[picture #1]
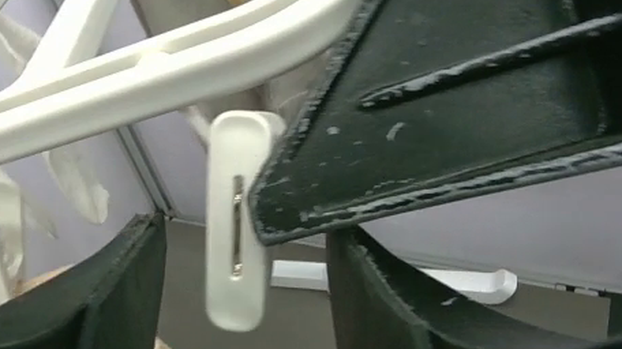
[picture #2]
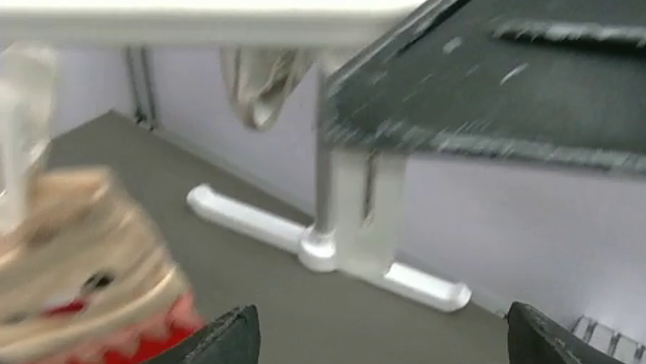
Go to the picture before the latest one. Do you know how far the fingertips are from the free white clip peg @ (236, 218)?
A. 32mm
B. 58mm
A
